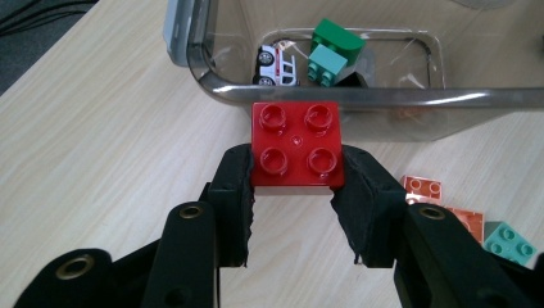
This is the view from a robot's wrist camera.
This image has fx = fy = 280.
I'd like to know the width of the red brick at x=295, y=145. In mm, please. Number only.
32

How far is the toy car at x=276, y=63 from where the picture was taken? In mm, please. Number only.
254

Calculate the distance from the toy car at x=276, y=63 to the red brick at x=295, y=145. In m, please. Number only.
0.173

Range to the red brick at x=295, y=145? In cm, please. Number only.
10.1

